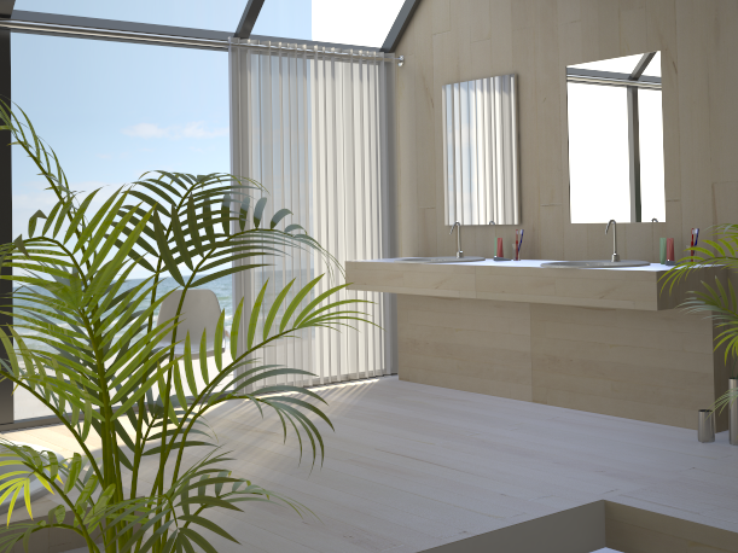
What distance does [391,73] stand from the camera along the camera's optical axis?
6861 mm

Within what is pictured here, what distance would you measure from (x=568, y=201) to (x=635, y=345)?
0.93 m

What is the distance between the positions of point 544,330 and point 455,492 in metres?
1.88

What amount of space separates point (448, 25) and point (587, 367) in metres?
2.33

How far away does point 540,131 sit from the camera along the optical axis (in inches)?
233

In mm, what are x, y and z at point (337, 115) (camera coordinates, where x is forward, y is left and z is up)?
(6659, 197, 1008)

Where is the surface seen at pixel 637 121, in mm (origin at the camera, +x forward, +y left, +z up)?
(5364, -1376, 793)

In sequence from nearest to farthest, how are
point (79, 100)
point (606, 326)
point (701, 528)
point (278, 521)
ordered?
point (701, 528), point (278, 521), point (606, 326), point (79, 100)

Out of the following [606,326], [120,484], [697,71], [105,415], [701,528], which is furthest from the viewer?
[606,326]

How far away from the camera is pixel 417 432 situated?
17.1 feet

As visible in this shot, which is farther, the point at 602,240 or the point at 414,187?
the point at 414,187

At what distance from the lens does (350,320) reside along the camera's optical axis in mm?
6787

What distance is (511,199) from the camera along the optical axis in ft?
20.1

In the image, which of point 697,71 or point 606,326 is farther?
point 606,326

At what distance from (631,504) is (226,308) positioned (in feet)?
43.7

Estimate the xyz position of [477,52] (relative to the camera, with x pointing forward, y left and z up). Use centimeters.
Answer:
(631, -65, 134)

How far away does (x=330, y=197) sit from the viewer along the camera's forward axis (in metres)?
6.66

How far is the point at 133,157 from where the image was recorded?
16.2 m

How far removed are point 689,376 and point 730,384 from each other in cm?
37

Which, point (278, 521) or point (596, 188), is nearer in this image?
point (278, 521)

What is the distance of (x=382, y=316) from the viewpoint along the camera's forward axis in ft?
22.7

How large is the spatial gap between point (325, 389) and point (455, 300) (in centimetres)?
98

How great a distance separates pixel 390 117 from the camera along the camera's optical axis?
6879mm
